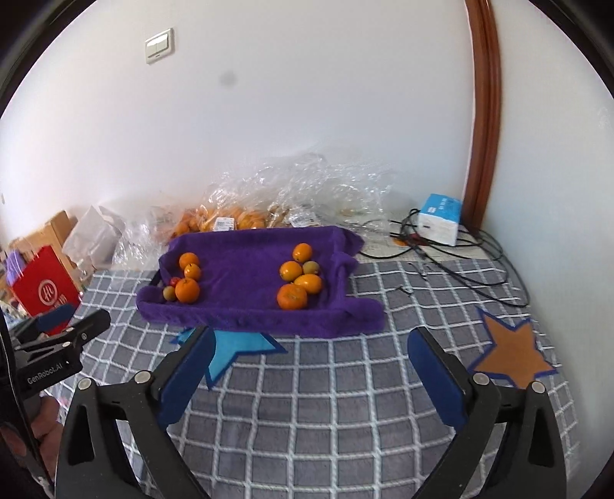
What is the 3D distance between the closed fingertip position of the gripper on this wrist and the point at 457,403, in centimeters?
8.6

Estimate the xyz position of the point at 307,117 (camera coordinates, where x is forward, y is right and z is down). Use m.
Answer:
(0.438, -0.009, -0.306)

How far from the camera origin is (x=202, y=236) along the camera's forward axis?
1.304 ft

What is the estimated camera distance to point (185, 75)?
0.362 meters

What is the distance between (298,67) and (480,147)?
468 millimetres

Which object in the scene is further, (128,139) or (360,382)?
(128,139)

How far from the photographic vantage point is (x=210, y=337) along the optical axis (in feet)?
0.331

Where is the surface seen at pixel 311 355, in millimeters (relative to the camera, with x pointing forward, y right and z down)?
(282, 0, 118)

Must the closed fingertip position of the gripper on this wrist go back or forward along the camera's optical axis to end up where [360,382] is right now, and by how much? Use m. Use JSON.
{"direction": "forward", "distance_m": 0.117}

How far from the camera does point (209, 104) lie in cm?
40.7

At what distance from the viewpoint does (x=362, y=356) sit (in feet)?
0.901

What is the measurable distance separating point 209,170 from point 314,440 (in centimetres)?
54.6

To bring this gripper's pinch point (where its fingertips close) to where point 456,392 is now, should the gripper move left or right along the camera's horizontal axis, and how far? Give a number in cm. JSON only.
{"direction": "right", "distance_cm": 4.9}

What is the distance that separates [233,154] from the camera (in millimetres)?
471

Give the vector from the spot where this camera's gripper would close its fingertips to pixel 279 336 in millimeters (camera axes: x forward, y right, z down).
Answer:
(180, -45, 65)

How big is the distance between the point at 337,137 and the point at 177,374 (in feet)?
1.677

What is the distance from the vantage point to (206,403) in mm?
223

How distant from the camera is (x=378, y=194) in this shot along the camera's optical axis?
19.05 inches

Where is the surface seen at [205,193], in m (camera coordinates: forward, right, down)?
(0.518, -0.258, -0.165)

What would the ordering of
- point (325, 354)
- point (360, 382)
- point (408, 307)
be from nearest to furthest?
point (360, 382), point (325, 354), point (408, 307)

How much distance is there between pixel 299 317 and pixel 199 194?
41.3 centimetres

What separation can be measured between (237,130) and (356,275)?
15.45 inches

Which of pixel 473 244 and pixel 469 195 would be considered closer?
pixel 473 244

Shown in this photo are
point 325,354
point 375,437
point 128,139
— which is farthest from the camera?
point 128,139

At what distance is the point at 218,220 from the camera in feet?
1.575

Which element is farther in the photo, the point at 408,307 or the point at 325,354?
the point at 408,307
